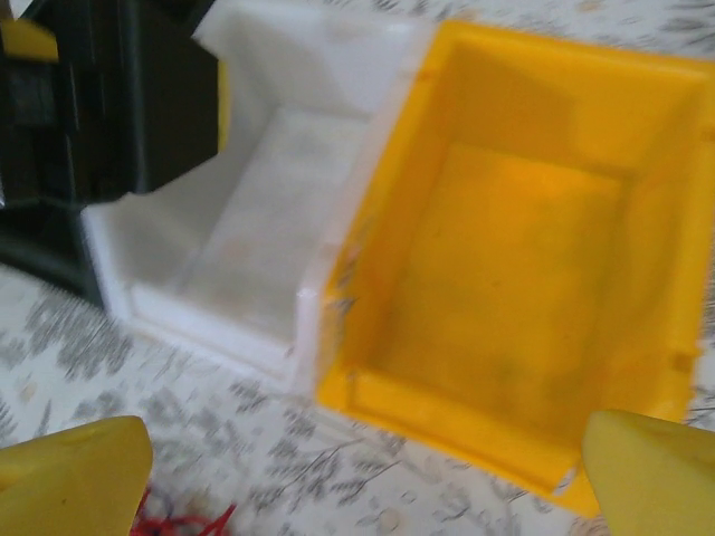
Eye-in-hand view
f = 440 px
With the yellow plastic bin seen at (515, 290) as the goal, is the required motion of the white plastic bin seen at (212, 262) to the left or to the right in the image?
a. right
b. left
a

moving the gripper 80mm forward: do the fingertips end up past the yellow plastic bin seen at (515, 290)?
a. No
b. Yes
a

